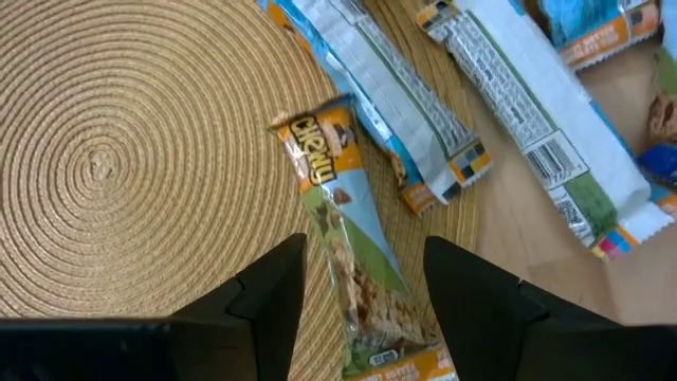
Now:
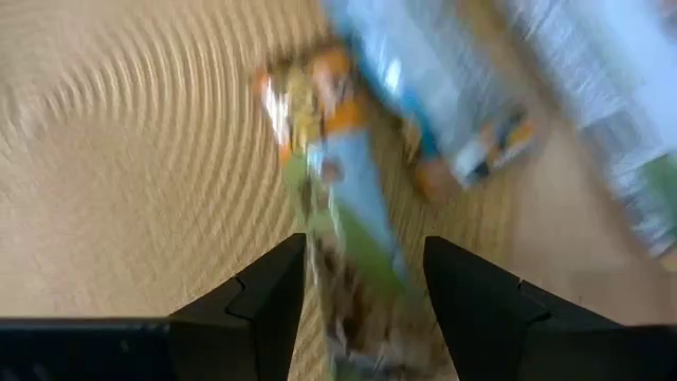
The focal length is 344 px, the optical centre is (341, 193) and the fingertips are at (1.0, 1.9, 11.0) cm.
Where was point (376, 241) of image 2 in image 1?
[376, 247]
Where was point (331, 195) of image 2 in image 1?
[341, 214]
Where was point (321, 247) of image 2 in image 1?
[335, 253]
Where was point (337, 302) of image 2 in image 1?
[351, 294]
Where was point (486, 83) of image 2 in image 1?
[453, 124]
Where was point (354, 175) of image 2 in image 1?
[358, 198]
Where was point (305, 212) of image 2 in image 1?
[322, 228]
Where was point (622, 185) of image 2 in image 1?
[560, 194]
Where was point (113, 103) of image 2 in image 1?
[167, 151]
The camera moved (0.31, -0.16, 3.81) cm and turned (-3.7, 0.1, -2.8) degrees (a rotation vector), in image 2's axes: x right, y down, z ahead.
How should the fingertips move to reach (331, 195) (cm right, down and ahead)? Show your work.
Match in image 1: (341, 214)
Lens distortion: small
Without the rotation = (341, 214) rotated by (3.7, -0.1, 2.8) degrees = (340, 192)
Disparity in x = 340 − 331 = 9 px, too small to triangulate
Depth ≈ 10.8 cm
Right of the camera = (x − centre x) × depth / focal length = (331 − 341) × 10.8 / 344 = -0.3 cm
Down from the camera = (y − centre y) × depth / focal length = (195 − 193) × 10.8 / 344 = 0.1 cm
Offset = (right, down, depth) − fingertips = (-0.3, 0.1, 10.8) − (1.0, 1.9, 11.0) = (-1.3, -1.8, -0.2) cm
Between the fingers? no
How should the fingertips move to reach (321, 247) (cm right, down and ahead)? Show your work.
Match in image 1: (335, 253)
Lens distortion: small
Without the rotation = (335, 253) rotated by (3.7, -0.1, 2.8) degrees = (332, 230)
Disparity in y = 230 − 247 = -17 px
Pixels from centre = 230 − 193 = 37 px
Depth = (focal length × move down − pixels from centre × move ahead) / disparity = (344 × (-0.16) − 37 × 3.81) / (-17) = (-55.04 − 140.97) / (-17) = -196.01 / (-17) = 11.5 cm
Right of the camera = (x − centre x) × depth / focal length = (321 − 341) × 11.5 / 344 = -0.7 cm
Down from the camera = (y − centre y) × depth / focal length = (247 − 193) × 11.5 / 344 = 1.8 cm
Offset = (right, down, depth) − fingertips = (-0.7, 1.8, 11.5) − (1.0, 1.9, 11.0) = (-1.7, -0.1, 0.5) cm
Between the fingers? maybe
